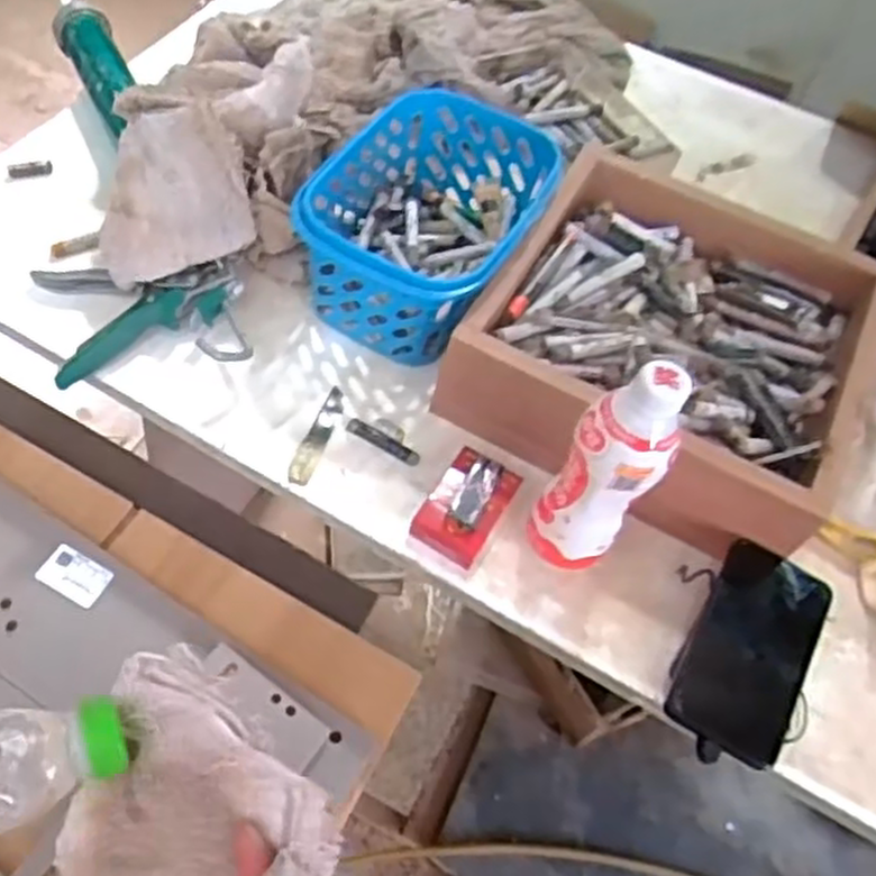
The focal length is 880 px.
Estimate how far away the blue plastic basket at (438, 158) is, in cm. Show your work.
Edges: (498, 108), (335, 330)
Real span: about 25.0 cm
Apparent span = sqrt((498 - 335)^2 + (330 - 108)^2) = 275 px
Distance from the camera = focal length * real span / apparent span = 880 * 25.0 / 275 = 80.0 cm
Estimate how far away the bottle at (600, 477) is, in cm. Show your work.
Edges: (671, 361), (553, 564)
Real span: about 16.5 cm
Apparent span = sqrt((671 - 553)^2 + (564 - 361)^2) = 235 px
Distance from the camera = focal length * real span / apparent span = 880 * 16.5 / 235 = 61.8 cm
